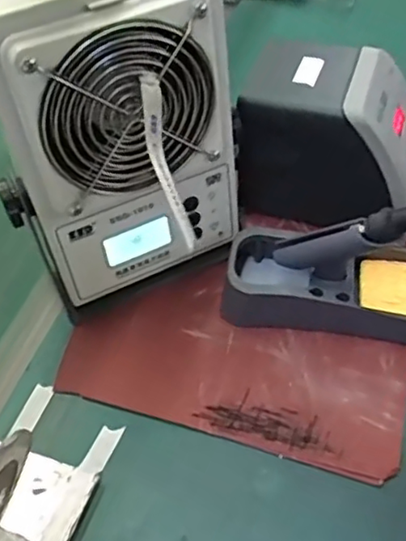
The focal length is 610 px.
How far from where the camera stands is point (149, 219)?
459 millimetres

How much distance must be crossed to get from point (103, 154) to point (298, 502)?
25.7 cm

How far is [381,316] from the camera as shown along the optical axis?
455 mm

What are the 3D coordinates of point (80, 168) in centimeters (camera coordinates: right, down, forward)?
(-7.9, -6.5, 39.6)

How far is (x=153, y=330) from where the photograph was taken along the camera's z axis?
49.3 cm

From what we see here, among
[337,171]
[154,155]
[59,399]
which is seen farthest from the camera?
[337,171]

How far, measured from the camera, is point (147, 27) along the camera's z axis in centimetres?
35.5

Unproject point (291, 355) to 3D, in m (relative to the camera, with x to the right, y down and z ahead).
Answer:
(0.068, 0.065, 0.468)

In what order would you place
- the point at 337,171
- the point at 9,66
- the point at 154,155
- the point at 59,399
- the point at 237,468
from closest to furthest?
the point at 9,66
the point at 154,155
the point at 237,468
the point at 59,399
the point at 337,171

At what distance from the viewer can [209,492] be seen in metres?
0.40

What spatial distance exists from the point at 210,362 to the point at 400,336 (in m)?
0.15

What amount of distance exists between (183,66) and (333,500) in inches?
11.52

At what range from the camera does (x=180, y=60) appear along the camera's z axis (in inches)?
14.84

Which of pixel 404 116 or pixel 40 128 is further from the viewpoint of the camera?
pixel 404 116

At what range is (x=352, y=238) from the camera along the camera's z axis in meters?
0.44

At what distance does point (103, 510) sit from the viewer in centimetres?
39.8

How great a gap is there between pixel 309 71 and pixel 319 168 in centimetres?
8.1

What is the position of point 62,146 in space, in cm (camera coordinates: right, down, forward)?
(-8.7, -7.7, 38.3)

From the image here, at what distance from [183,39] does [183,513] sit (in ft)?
0.97

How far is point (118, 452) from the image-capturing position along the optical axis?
0.42m

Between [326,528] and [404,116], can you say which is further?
[404,116]

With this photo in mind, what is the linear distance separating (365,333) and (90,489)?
9.11 inches
